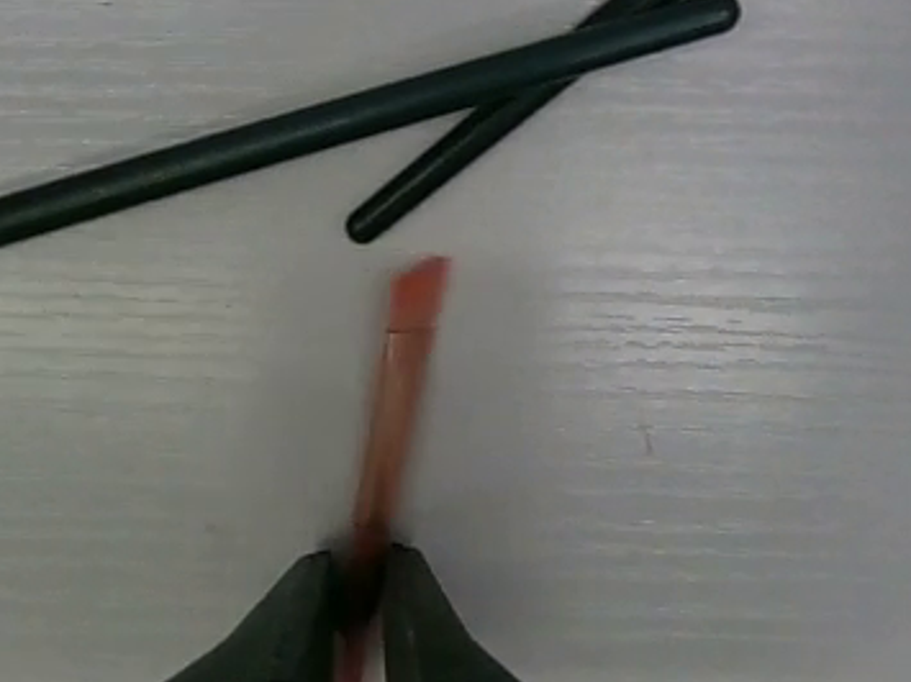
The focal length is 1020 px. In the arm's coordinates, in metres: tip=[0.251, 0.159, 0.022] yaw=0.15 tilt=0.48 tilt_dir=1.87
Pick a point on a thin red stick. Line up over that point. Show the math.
Thin red stick: at (391, 398)
Going straight down, the gripper lands at: (359, 574)
Gap right in the picture ≈ 0.005 m
Gap up in the picture ≈ 0.028 m
Picture right, in the arm's axes = (cos(yaw), sin(yaw)) = (cos(0.15), sin(0.15)) = (0.989, 0.149)
Picture up, in the arm's axes = (-sin(yaw), cos(yaw)) = (-0.149, 0.989)
Move = gap right × picture right + gap up × picture up = 0.005 × (0.989, 0.149) + 0.028 × (-0.149, 0.989) = (0.001, 0.028) m
Goal = tip + move = (0.251, 0.159) + (0.001, 0.028) = (0.252, 0.187) m
Length of the move = √(0.001² + 0.028²) = 0.028 m
Lined up already (within 0.02 m)? 0.028 ≥ 0.02, so no
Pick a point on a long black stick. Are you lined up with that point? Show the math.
Long black stick: at (186, 155)
Going straight down, the gripper lands at: (359, 574)
Gap right in the picture ≈ -0.018 m
Gap up in the picture ≈ 0.060 m
Picture right, in the arm's axes = (cos(yaw), sin(yaw)) = (cos(0.15), sin(0.15)) = (0.989, 0.149)
Picture up, in the arm's axes = (-sin(yaw), cos(yaw)) = (-0.149, 0.989)
Move = gap right × picture right + gap up × picture up = -0.018 × (0.989, 0.149) + 0.060 × (-0.149, 0.989) = (-0.027, 0.057) m
Goal = tip + move = (0.251, 0.159) + (-0.027, 0.057) = (0.224, 0.216) m
Length of the move = √((-0.027)² + 0.057²) = 0.063 m
Lined up (within 0.02 m)? 0.063 ≥ 0.02, so no
